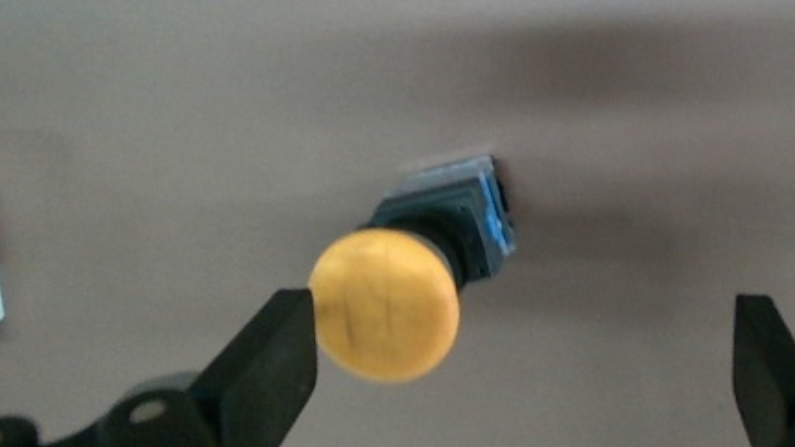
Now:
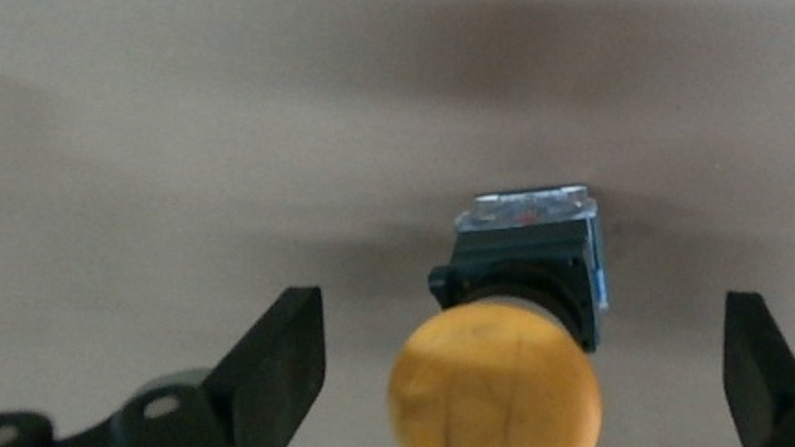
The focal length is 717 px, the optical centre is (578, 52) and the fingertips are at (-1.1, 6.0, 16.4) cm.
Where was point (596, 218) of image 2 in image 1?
[492, 179]
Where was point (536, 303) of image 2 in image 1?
[419, 234]
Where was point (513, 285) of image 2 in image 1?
[406, 224]
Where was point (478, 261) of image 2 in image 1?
[391, 216]
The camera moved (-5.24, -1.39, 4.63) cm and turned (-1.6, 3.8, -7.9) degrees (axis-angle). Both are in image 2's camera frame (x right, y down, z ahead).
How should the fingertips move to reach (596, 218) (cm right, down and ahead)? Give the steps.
Same point in image 1: (492, 179)
Lens distortion: small
With the camera's turn undone = (492, 179) rotated by (1.6, -3.8, 7.9) degrees = (428, 143)
Shift in x = 428 − 596 = -168 px
Pixels from centre = 428 − 578 = -150 px
Depth = (focal length × move right − pixels from centre × move ahead) ÷ shift = (717 × (-5.24) − (-150) × 4.63) ÷ (-168) = (-3757.08 − (-694.5)) ÷ (-168) = -3062.58 ÷ (-168) = 18.2 cm
Right of the camera = (x − centre x) × depth ÷ focal length = (596 − 578) × 18.2 ÷ 717 = 0.5 cm
Down from the camera = (y − centre y) × depth ÷ focal length = (218 − 52) × 18.2 ÷ 717 = 4.2 cm
Offset = (right, down, depth) − fingertips = (0.5, 4.2, 18.2) − (-1.1, 6.0, 16.4) = (1.6, -1.8, 1.8) cm
Between the fingers? no
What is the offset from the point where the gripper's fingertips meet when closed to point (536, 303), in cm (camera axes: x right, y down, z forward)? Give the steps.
Same point in image 1: (419, 234)
Lens distortion: small
With the camera's turn undone = (419, 234) rotated by (1.6, -3.8, 7.9) degrees = (347, 189)
Shift in x = 347 − 536 = -189 px
Pixels from centre = 347 − 578 = -231 px
Depth = (focal length × move right − pixels from centre × move ahead) ÷ shift = (717 × (-5.24) − (-231) × 4.63) ÷ (-189) = (-3757.08 − (-1069.53)) ÷ (-189) = -2687.55 ÷ (-189) = 14.2 cm
Right of the camera = (x − centre x) × depth ÷ focal length = (536 − 578) × 14.2 ÷ 717 = -0.8 cm
Down from the camera = (y − centre y) × depth ÷ focal length = (303 − 52) × 14.2 ÷ 717 = 5.0 cm
Offset = (right, down, depth) − fingertips = (-0.8, 5.0, 14.2) − (-1.1, 6.0, 16.4) = (0.3, -1.0, -2.2) cm
Between the fingers? maybe
